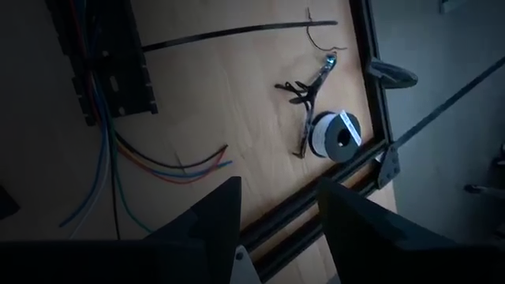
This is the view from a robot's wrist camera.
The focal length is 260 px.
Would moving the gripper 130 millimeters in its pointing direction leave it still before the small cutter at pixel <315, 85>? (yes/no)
Yes
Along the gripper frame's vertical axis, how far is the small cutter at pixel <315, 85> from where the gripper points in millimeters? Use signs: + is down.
-8
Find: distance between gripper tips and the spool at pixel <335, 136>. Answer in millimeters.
251
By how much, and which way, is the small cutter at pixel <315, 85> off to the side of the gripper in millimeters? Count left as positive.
-70
